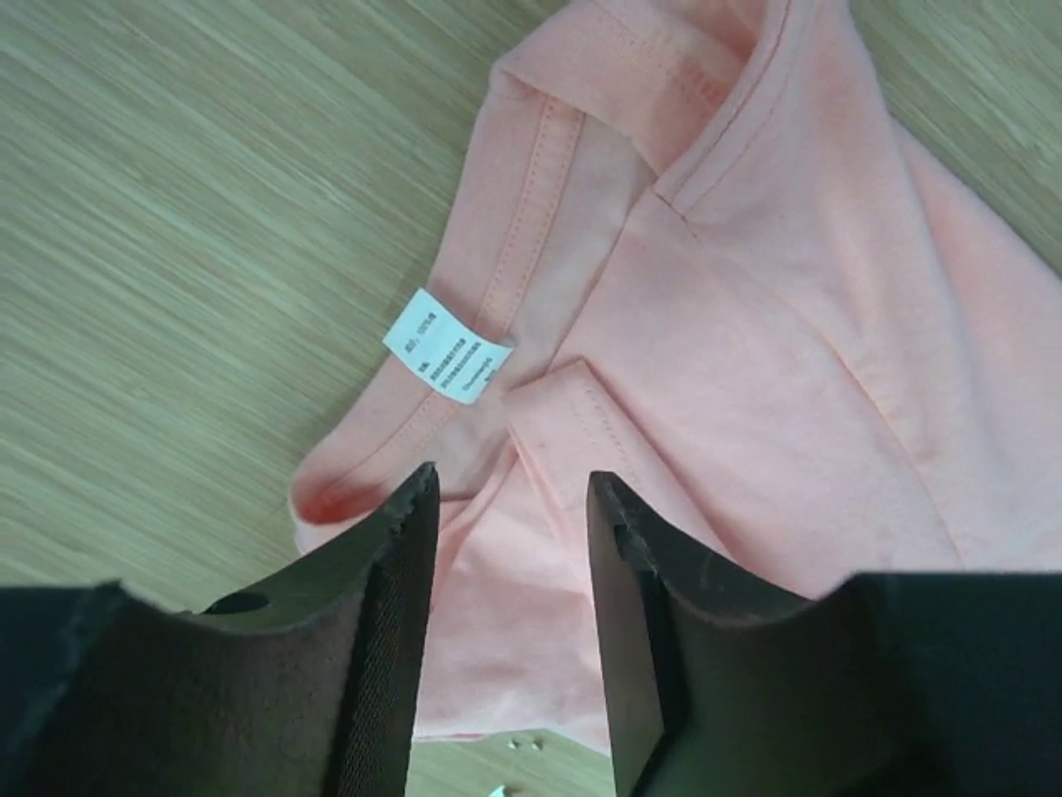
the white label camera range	199 millimetres
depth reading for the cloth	196 millimetres
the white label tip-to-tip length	33 millimetres
